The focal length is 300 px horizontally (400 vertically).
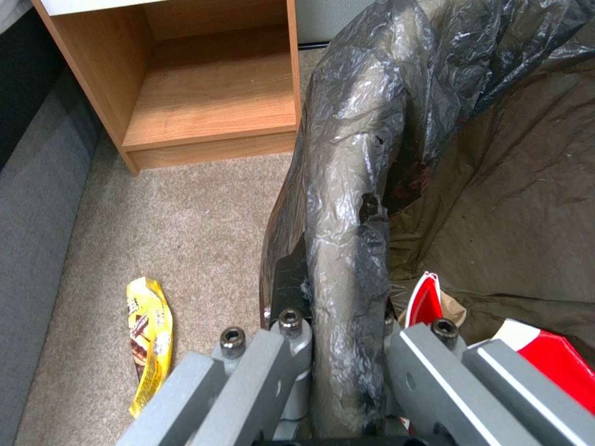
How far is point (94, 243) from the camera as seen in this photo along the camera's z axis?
1.850 feet

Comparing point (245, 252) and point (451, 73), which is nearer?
point (451, 73)

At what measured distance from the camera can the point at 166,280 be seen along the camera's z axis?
20.88 inches

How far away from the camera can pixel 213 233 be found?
57.0 cm

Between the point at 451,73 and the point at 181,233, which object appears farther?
the point at 181,233

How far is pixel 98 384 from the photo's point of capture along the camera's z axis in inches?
17.99

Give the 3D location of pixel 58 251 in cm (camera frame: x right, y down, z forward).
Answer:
(-42.1, 3.3, 53.2)

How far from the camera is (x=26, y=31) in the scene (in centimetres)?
48.1

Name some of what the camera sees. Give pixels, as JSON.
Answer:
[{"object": "yellow snack wrapper", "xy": [148, 334]}, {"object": "dark bag", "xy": [347, 186]}]

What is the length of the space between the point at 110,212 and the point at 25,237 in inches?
5.79

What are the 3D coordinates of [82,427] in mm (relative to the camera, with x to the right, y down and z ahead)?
(-310, 219, 435)

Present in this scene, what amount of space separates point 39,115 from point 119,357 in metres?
0.33

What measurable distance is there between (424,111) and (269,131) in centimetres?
52.1

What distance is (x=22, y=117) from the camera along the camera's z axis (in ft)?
1.53

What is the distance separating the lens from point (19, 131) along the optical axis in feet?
1.52

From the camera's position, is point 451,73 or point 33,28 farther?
point 33,28

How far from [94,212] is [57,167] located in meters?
0.09

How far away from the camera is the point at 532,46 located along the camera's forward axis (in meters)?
0.13
